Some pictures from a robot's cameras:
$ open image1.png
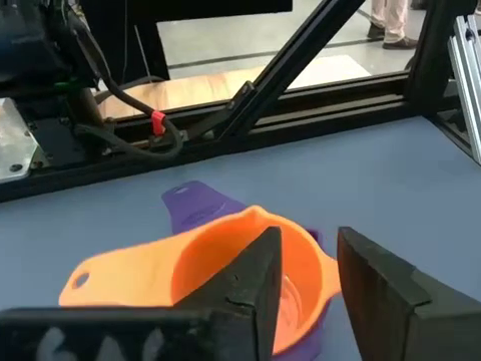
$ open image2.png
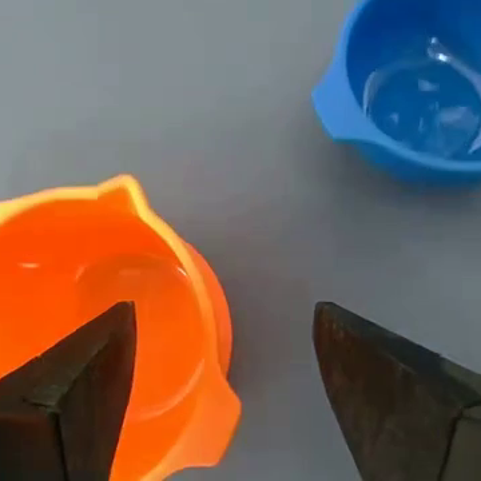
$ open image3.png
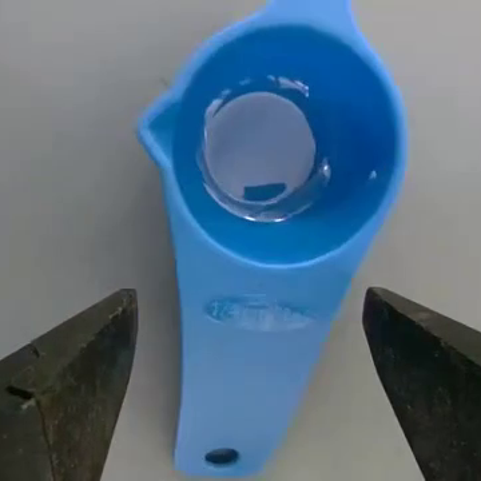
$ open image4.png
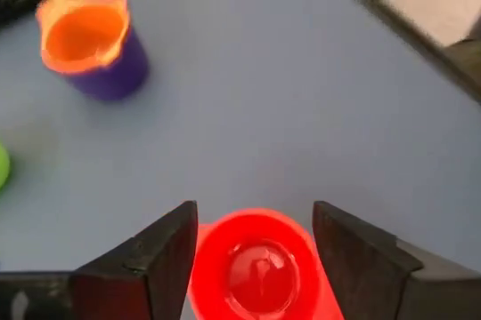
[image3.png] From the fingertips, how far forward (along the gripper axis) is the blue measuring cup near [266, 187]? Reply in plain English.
32 millimetres along the approach axis.
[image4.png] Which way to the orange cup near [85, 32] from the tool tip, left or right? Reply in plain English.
Left.
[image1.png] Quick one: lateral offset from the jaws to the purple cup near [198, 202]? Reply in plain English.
78 millimetres to the left, more or less.
